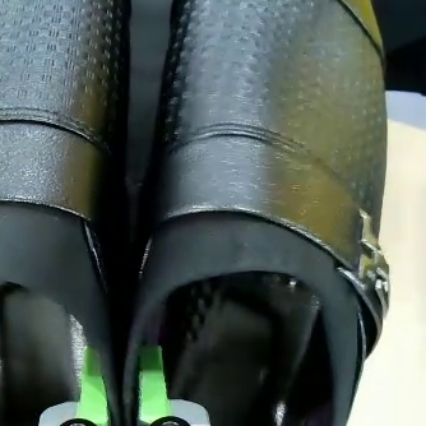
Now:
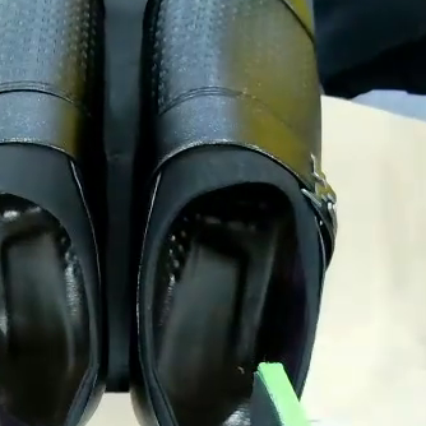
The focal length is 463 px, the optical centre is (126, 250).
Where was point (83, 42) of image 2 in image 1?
[105, 52]
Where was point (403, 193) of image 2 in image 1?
out of view
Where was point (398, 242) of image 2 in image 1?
out of view
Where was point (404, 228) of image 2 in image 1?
out of view
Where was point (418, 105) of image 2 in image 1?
out of view
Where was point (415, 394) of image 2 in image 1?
out of view
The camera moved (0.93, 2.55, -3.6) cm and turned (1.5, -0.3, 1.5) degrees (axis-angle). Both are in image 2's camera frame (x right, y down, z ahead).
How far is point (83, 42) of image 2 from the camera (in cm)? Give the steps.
In image 1: (105, 52)
Lens distortion: too large to triangulate
Depth by eye ≈ 17.2 cm
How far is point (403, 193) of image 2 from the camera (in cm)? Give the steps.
In image 1: out of view, so can't triangulate
Depth by eye ≈ 32.3 cm
